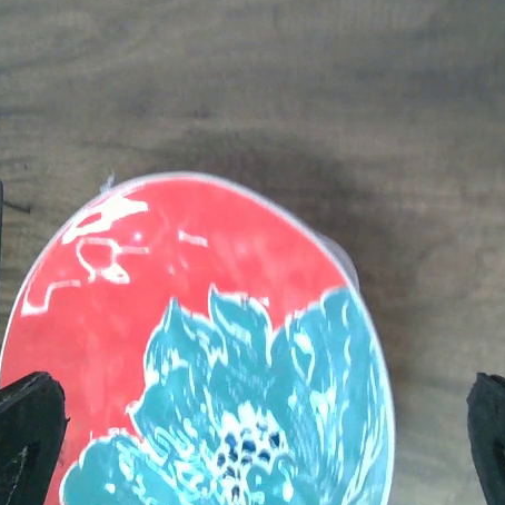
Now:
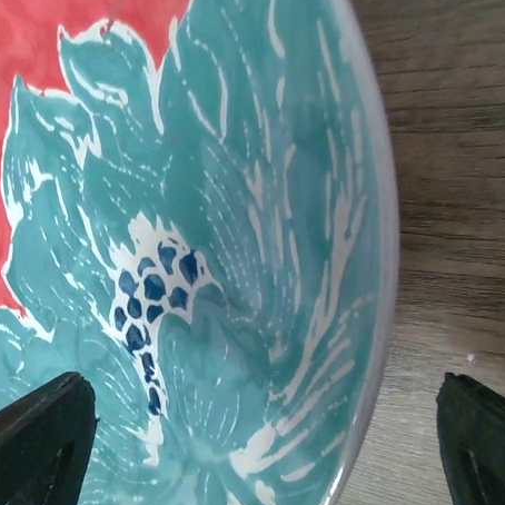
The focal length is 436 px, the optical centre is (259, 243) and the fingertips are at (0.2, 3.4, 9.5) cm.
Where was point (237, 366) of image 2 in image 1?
[298, 503]
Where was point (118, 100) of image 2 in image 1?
[247, 336]
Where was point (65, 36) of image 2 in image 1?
[215, 290]
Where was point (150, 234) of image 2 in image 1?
[252, 415]
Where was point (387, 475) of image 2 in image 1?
out of view
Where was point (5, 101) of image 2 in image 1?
[161, 310]
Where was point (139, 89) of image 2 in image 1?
[259, 336]
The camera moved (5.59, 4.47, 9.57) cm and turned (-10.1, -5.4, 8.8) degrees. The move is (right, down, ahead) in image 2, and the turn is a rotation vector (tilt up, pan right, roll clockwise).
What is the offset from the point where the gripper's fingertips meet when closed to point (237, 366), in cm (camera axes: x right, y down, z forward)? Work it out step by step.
Match in image 1: (298, 503)
Lens distortion: small
With the camera's turn undone = (298, 503) rotated by (10.1, 5.4, -8.8) degrees = (366, 400)
Disparity in x = 366 - 237 = 129 px
Pixels from centre = 366 - 259 = 107 px
Depth = (focal length * move right - pixels from centre * move ahead) / disparity = (436 * 5.59 - 107 * 9.57) / 129 = (2437.24 - 1023.99) / 129 = 1413.25 / 129 = 11.0 cm
Right of the camera = (x - centre x) * depth / focal length = (237 - 259) * 11.0 / 436 = -0.6 cm
Down from the camera = (y - centre y) * depth / focal length = (366 - 243) * 11.0 / 436 = 3.1 cm
Offset = (right, down, depth) - fingertips = (-0.6, 3.1, 11.0) - (0.2, 3.4, 9.5) = (-0.8, -0.3, 1.5) cm
Is that point where the fingertips would close? maybe
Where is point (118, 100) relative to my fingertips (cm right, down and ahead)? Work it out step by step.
Match in image 1: (247, 336)
Lens distortion: small
With the camera's turn undone = (247, 336) rotated by (10.1, 5.4, -8.8) degrees = (296, 256)
Disparity in x = 296 - 118 = 178 px
Pixels from centre = 296 - 259 = 37 px
Depth = (focal length * move right - pixels from centre * move ahead) / disparity = (436 * 5.59 - 37 * 9.57) / 178 = (2437.24 - 354.09) / 178 = 2083.15 / 178 = 11.7 cm
Right of the camera = (x - centre x) * depth / focal length = (118 - 259) * 11.7 / 436 = -3.8 cm
Down from the camera = (y - centre y) * depth / focal length = (100 - 243) * 11.7 / 436 = -3.8 cm
Offset = (right, down, depth) - fingertips = (-3.8, -3.8, 11.7) - (0.2, 3.4, 9.5) = (-4.0, -7.2, 2.2) cm
Is that point where the fingertips would close? no
